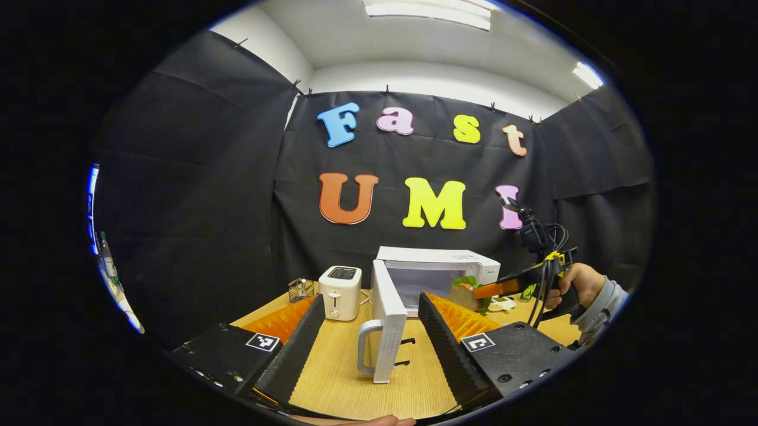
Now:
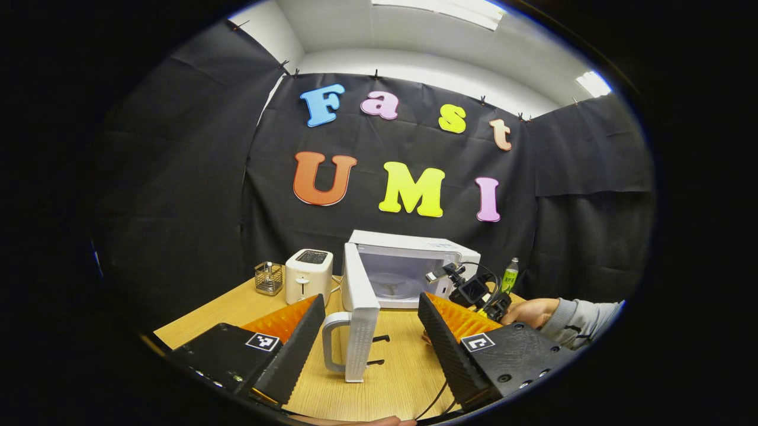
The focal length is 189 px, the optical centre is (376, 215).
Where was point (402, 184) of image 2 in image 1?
[424, 199]
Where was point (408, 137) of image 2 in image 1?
[426, 151]
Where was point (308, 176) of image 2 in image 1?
[333, 196]
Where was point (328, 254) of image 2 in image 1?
[357, 270]
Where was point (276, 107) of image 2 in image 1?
[295, 129]
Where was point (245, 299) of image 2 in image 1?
hidden
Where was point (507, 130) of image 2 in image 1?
[520, 135]
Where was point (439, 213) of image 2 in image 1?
[462, 225]
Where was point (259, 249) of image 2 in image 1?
[291, 268]
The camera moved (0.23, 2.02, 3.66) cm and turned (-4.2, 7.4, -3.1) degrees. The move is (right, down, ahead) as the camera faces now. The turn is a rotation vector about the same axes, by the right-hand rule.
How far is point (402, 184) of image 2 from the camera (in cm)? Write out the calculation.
Match in image 1: (424, 199)
Lens distortion: small
Without the rotation = (424, 199) rotated by (4.2, -7.4, 3.1) degrees = (400, 187)
Disparity in y = 187 - 184 = 3 px, too small to triangulate
Estimated depth ~ 91.4 cm
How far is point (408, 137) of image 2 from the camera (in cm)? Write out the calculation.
Match in image 1: (426, 151)
Lens distortion: too large to triangulate
Estimated depth ~ 93.1 cm
